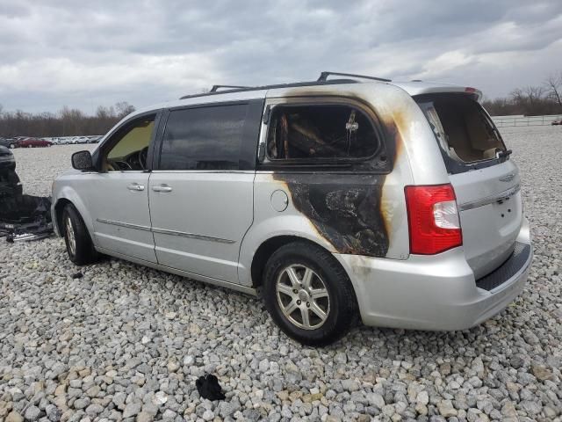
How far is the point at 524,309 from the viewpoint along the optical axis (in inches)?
147

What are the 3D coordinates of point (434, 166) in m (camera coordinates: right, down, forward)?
(0.89, -0.26, 2.60)

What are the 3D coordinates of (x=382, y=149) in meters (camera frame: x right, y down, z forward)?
(0.62, -0.38, 2.73)

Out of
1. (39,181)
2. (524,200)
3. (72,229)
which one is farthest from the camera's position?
(39,181)

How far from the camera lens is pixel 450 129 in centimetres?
316

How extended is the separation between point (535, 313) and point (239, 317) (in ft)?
7.98

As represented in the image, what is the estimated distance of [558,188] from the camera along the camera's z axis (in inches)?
372

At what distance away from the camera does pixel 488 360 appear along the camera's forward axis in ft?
9.93

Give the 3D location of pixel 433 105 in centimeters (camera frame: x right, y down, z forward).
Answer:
(98, -67, 288)

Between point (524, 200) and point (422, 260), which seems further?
point (524, 200)

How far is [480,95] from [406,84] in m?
0.90

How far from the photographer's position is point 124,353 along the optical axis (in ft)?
10.8

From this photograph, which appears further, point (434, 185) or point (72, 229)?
point (72, 229)

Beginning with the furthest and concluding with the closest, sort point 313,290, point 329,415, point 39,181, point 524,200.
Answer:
1. point 39,181
2. point 524,200
3. point 313,290
4. point 329,415

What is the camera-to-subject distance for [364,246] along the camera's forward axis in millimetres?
2781

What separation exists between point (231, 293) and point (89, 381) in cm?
163

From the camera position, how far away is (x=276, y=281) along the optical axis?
3.28 metres

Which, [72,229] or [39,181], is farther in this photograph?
[39,181]

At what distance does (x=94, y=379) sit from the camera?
2975 millimetres

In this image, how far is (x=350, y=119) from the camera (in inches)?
116

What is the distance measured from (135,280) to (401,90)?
11.1 feet

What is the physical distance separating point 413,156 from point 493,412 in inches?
59.2

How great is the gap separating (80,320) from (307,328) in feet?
6.74
